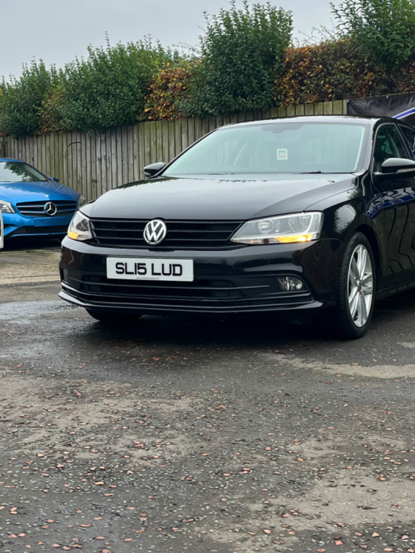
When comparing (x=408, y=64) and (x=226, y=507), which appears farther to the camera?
(x=408, y=64)

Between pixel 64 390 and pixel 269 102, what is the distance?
8.55 metres

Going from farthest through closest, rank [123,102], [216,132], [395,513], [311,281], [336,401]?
[123,102]
[216,132]
[311,281]
[336,401]
[395,513]

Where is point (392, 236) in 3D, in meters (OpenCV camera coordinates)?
(1.40, -0.30, 6.89)

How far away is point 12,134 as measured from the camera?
19.3 m

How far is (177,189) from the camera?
643 centimetres

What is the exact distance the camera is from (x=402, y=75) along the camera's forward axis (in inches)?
441

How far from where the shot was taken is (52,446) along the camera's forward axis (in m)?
3.91

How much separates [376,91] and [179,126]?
154 inches

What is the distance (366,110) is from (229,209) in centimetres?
604

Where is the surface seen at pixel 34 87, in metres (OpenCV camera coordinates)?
(-3.47, -3.80, 18.47)

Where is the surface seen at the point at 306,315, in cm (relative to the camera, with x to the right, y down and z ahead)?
(64, 25, 586)

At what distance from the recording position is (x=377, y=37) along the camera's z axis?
1086 cm

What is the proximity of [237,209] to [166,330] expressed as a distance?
1246 millimetres

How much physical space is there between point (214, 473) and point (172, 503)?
0.34 meters

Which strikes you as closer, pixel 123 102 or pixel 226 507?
pixel 226 507

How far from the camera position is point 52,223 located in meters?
14.4

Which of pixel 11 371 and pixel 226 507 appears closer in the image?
pixel 226 507

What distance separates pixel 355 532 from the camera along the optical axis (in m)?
2.98

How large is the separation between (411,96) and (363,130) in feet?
12.5

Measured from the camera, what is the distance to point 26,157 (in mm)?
19110

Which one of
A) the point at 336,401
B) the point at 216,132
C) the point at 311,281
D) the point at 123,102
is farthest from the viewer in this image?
the point at 123,102

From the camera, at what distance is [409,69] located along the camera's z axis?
1113cm
